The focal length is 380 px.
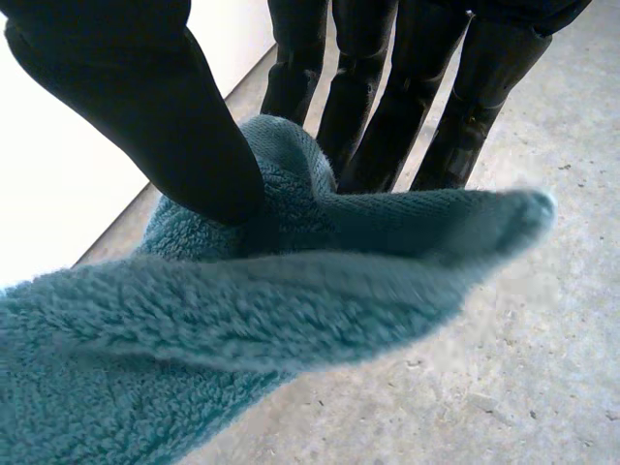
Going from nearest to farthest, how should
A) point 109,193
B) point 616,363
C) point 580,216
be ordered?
point 616,363 < point 580,216 < point 109,193

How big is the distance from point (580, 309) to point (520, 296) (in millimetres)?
94

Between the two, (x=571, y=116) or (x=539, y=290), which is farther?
(x=571, y=116)

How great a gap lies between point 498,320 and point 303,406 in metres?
0.371

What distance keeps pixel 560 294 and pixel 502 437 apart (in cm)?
26.2

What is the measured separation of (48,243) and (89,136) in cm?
24.7

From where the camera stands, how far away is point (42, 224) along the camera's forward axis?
30.73 inches

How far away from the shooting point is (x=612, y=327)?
2.041ft

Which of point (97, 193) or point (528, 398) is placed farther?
point (97, 193)

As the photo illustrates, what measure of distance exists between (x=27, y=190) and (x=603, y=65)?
1.252 meters

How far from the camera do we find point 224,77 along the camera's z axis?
1023 mm

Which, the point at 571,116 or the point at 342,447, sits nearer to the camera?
the point at 342,447

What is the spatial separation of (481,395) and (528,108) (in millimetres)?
627

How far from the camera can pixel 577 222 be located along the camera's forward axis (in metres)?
0.712

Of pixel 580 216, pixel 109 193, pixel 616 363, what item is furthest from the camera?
pixel 109 193

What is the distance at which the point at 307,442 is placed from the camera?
632 mm

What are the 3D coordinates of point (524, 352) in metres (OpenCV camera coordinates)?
(0.364, 0.205, 0.632)

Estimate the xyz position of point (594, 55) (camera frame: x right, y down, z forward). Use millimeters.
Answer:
(665, -402, 874)

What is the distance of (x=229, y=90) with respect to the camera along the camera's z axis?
1065 millimetres

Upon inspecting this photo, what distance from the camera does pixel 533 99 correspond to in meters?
0.855

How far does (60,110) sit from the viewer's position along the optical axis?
712 millimetres

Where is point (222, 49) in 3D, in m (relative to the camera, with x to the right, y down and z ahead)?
(-0.215, -0.459, 0.971)

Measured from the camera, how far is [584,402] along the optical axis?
1.917ft
